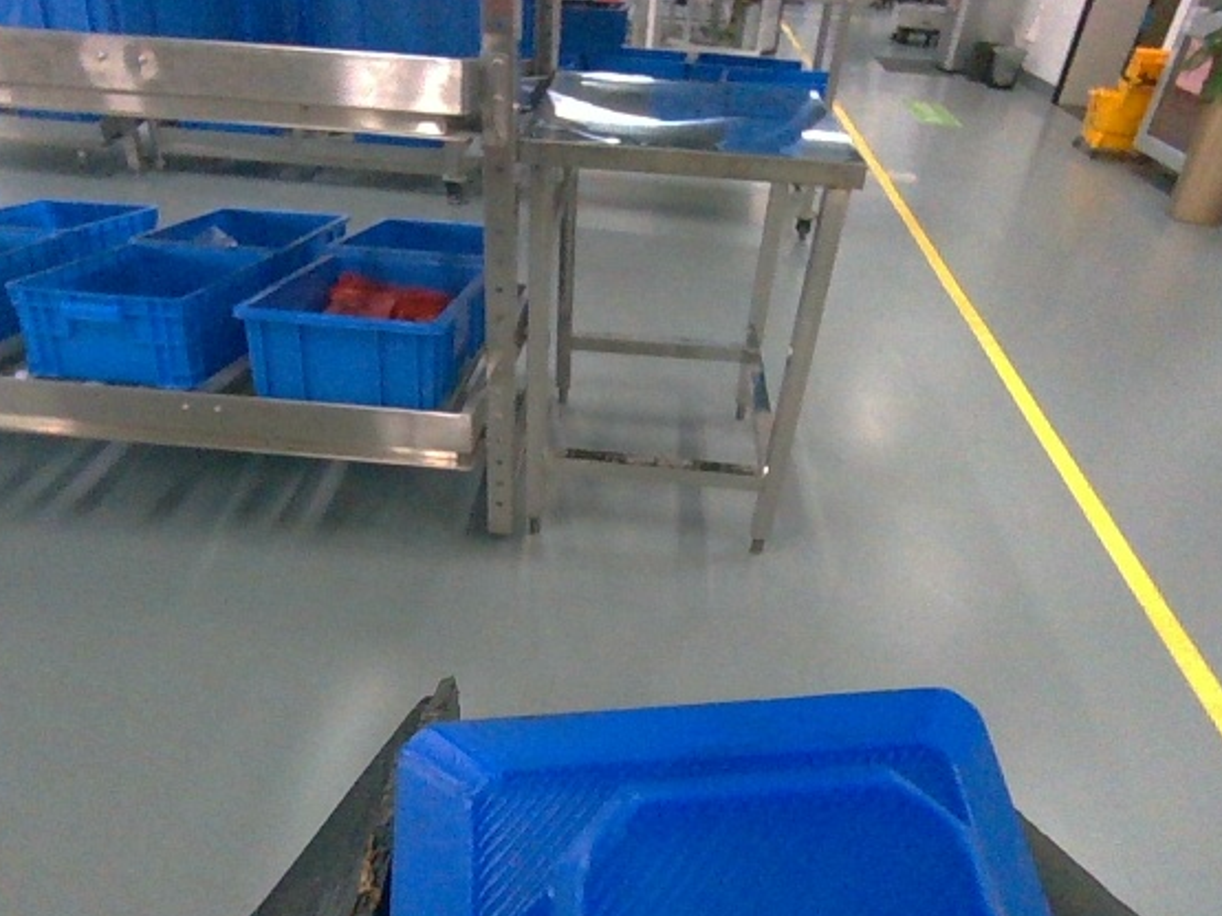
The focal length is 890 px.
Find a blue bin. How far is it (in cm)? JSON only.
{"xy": [765, 870], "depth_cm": 6.3}
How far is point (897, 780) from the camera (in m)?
0.066
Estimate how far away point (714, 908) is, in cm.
6.2
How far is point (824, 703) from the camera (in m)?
0.070
